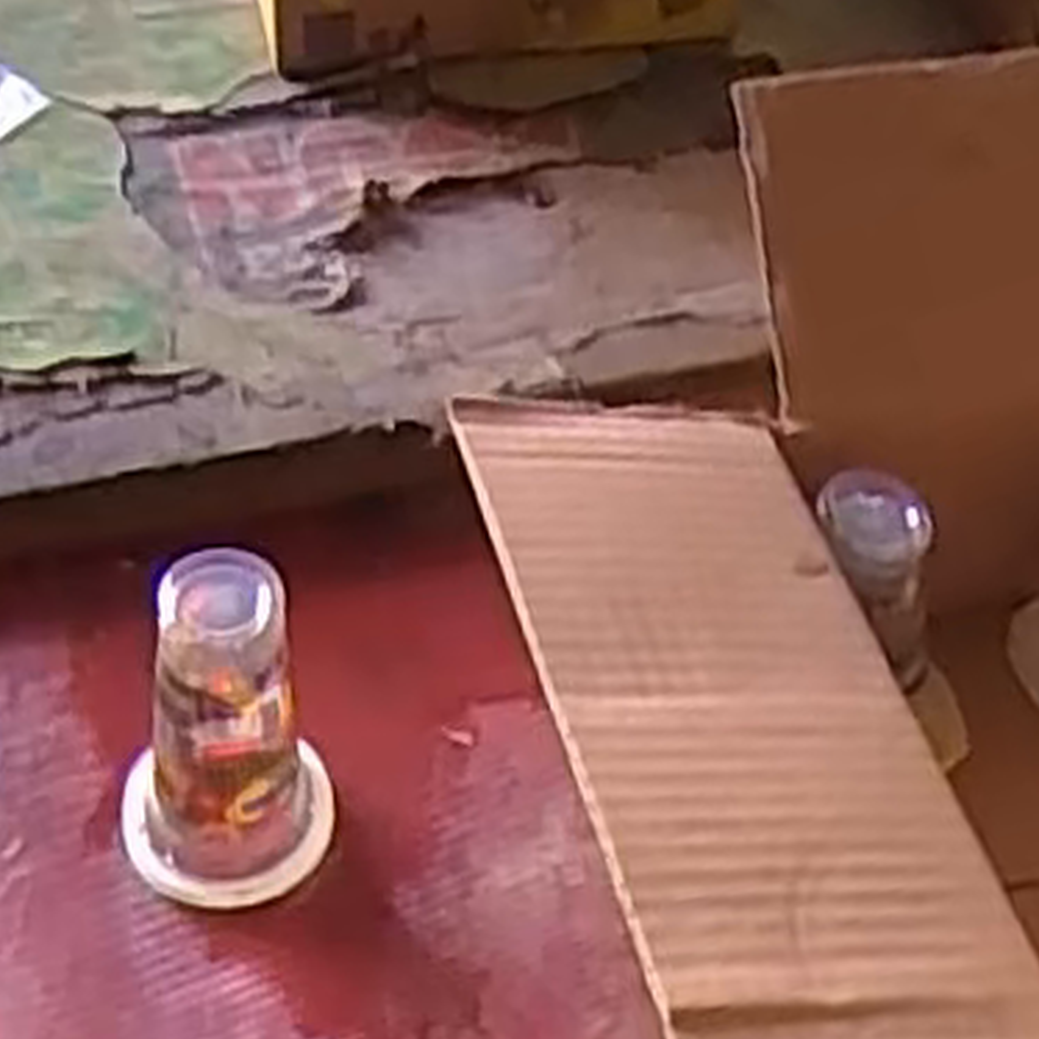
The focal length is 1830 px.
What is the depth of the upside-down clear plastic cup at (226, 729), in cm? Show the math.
Edges: (173, 563), (254, 909)
Physical span ≈ 11.6 cm
Span in the image = √((254 - 173)² + (909 - 563)²) = 355 px
Depth = focal length · physical span / span in the image = 1830 · 11.6 / 355 = 59.8 cm
